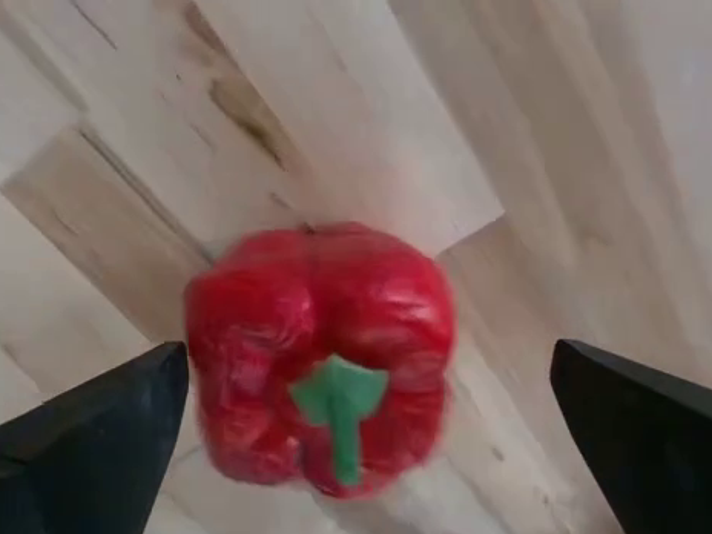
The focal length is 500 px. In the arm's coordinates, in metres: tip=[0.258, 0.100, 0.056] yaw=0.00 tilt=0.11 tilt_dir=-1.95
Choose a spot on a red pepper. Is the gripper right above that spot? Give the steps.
Red pepper: at (323, 356)
Going straight down, the gripper lands at: (380, 363)
Gap right in the picture ≈ -0.012 m
Gap up in the picture ≈ 0.003 m
Picture right, in the arm's axes = (cos(yaw), sin(yaw)) = (cos(0.00), sin(0.00)) = (1.000, 0.000)
Picture up, in the arm's axes = (-sin(yaw), cos(yaw)) = (0.000, 1.000)
Move = gap right * picture right + gap up * picture up = -0.012 * (1.000, 0.000) + 0.003 * (0.000, 1.000) = (-0.012, 0.003) m
Target = tip + move = (0.258, 0.100) + (-0.012, 0.003) = (0.246, 0.103) m
Length of the move = sqrt((-0.012)^2 + 0.003^2) = 0.012 m
Lined up (within 0.02 m)? 0.012 < 0.02, so yes
